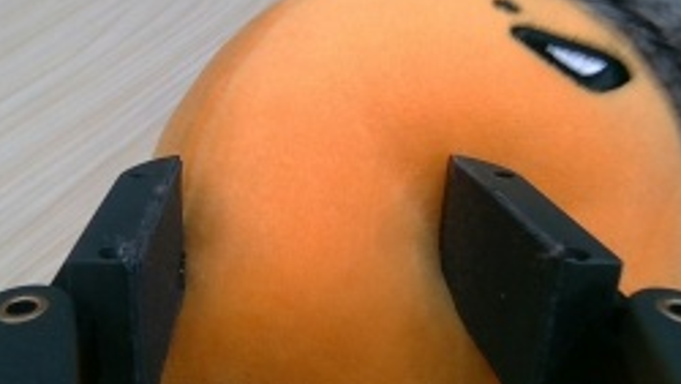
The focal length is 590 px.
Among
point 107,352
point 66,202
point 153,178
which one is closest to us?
point 107,352

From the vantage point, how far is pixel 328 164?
0.344 feet

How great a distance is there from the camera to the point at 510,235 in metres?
0.085

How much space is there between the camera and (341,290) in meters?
0.097

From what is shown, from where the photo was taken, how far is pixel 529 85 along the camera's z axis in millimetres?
110

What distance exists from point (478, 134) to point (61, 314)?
7.7cm

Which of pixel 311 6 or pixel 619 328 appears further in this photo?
pixel 311 6

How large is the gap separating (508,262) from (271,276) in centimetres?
3.6

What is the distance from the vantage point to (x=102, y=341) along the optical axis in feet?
0.227

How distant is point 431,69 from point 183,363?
0.069m

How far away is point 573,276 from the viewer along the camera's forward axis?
0.246 ft

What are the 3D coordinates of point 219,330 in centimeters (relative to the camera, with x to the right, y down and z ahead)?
(-2.0, 2.3, 9.5)

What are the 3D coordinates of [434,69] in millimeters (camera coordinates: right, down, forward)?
(17, -23, 113)

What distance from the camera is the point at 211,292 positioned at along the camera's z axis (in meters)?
0.096

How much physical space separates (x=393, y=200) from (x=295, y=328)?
0.093 feet

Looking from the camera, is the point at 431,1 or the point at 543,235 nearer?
the point at 543,235

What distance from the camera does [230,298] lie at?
96 mm

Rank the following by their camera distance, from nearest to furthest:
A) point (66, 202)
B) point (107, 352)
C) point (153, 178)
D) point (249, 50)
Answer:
point (107, 352) < point (153, 178) < point (249, 50) < point (66, 202)

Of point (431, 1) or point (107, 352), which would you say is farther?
point (431, 1)

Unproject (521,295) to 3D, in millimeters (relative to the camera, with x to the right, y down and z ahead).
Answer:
(23, 14, 82)

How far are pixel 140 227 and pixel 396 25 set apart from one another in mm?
69

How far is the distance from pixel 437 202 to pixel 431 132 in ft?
0.042

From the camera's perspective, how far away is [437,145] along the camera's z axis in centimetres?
11.0
